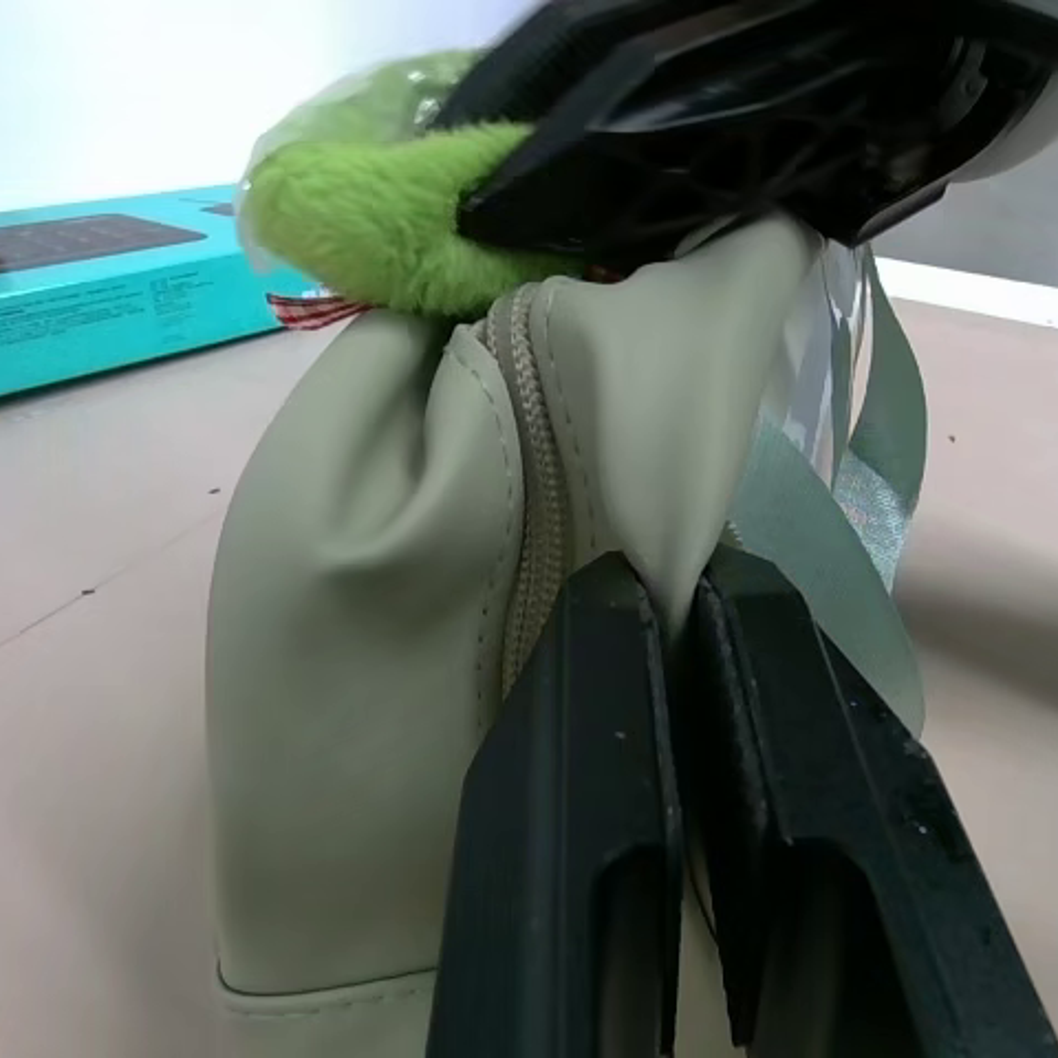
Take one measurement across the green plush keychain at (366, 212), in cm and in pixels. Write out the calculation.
True span ≈ 3.1 cm
Opposite edges: (266, 247), (497, 167)
Apparent span = sqrt((497 - 266)^2 + (247 - 167)^2) = 244 px
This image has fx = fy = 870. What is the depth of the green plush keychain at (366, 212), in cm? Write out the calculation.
Depth = focal length * true span / apparent span = 870 * 3.1 / 244 = 11.1 cm
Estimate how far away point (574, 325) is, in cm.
10.3
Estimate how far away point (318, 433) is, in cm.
10.4
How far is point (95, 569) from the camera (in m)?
0.291
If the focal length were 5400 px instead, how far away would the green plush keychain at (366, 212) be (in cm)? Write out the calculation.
Depth = focal length * true span / apparent span = 5400 * 3.1 / 244 = 68.6 cm
